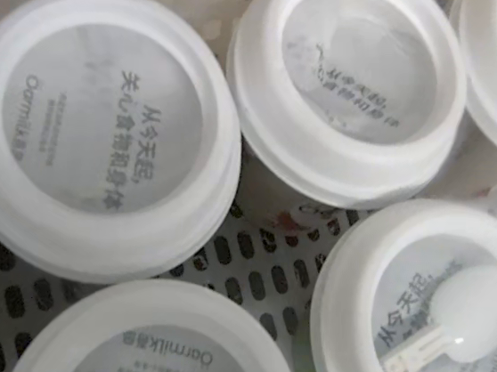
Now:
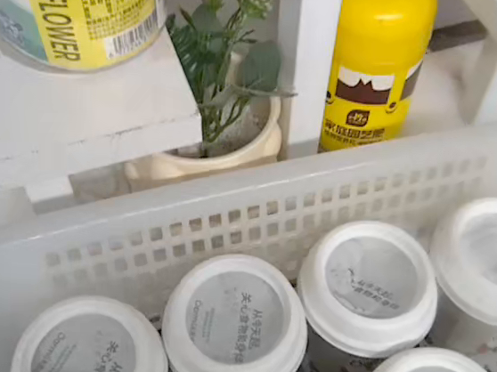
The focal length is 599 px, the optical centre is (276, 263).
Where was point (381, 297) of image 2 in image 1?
[369, 103]
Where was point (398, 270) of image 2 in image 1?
[400, 58]
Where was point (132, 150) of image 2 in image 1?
out of view
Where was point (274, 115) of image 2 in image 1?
out of view
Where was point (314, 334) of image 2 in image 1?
[254, 161]
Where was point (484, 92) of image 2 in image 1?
out of view
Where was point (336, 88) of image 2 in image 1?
out of view
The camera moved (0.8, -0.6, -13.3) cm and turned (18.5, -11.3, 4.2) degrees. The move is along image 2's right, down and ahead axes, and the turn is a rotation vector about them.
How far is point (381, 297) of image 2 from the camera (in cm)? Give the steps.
Same point in image 1: (369, 103)
Lens distortion: small, but non-square pixels can throw off triangulation
Depth by eye ≈ 30.0 cm
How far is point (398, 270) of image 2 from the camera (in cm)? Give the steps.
Same point in image 1: (400, 58)
Lens distortion: small, but non-square pixels can throw off triangulation
Depth by eye ≈ 30.7 cm
